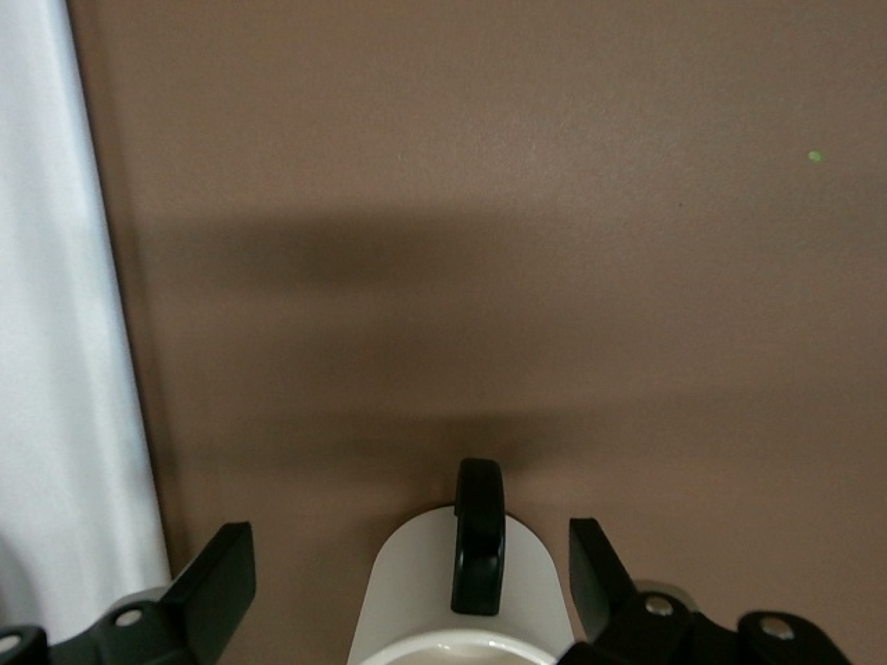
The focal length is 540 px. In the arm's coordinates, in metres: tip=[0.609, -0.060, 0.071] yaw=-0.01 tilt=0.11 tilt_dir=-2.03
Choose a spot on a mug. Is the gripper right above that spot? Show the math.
Mug: pixel (416, 589)
Going straight down, the gripper lands at: (429, 430)
Error right in the picture ≈ -0.002 m
Error up in the picture ≈ -0.038 m
Picture right, in the arm's axes = (cos(yaw), sin(yaw)) = (cos(-0.01), sin(-0.01)) = (1.000, -0.010)
Picture up, in the arm's axes = (-sin(yaw), cos(yaw)) = (0.010, 1.000)
Move = error right * picture right + error up * picture up = -0.002 * (1.000, -0.010) + (-0.038) * (0.010, 1.000) = (-0.002, -0.038) m
New position = tip + move = (0.609, -0.060) + (-0.002, -0.038) = (0.607, -0.098) m
Distance to move = sqrt((-0.002)^2 + (-0.038)^2) = 0.038 m
Lined up (within 0.02 m)? 0.038 >= 0.02, so no
